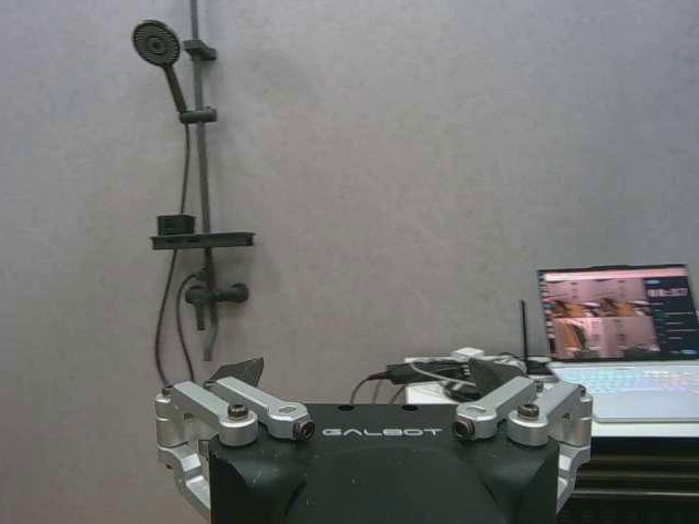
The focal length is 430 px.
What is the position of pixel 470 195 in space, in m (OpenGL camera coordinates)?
(0.346, 0.190, -1.250)

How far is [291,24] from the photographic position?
1.28 meters

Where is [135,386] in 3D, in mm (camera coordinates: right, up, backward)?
(-695, -404, -1396)

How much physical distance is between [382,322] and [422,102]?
0.65 m

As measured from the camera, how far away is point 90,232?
138.2cm

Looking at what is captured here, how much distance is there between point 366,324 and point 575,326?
560 mm

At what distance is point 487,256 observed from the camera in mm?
1255

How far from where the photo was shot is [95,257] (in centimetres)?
138.5

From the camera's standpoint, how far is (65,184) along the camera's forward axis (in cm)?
138.2

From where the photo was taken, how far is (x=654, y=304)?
1.03 meters

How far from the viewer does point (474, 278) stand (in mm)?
1262

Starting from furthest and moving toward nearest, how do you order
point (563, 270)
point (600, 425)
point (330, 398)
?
1. point (330, 398)
2. point (563, 270)
3. point (600, 425)

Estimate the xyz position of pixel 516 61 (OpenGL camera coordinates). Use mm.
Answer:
(467, 560, -1215)

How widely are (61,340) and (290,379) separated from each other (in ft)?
2.56

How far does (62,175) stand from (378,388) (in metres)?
1.21

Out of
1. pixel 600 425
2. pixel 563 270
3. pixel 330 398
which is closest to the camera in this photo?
pixel 600 425

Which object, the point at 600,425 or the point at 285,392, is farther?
the point at 285,392

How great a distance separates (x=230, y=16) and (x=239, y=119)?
1.001 feet

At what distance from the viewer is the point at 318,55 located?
1.27 meters

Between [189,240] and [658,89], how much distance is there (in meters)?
1.35

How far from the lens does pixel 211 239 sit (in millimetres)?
1216

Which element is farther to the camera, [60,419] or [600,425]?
[60,419]

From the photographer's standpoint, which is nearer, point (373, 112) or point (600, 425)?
point (600, 425)
